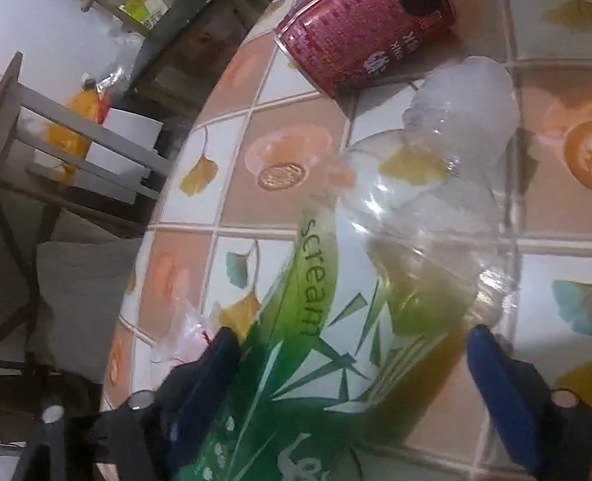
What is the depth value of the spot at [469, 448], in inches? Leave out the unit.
4.1
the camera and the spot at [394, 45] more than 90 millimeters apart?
yes
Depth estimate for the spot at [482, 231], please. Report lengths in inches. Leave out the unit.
4.5
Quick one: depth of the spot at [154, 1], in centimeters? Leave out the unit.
123.1
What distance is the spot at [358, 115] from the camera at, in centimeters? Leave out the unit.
18.6
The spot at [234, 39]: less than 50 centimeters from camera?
no
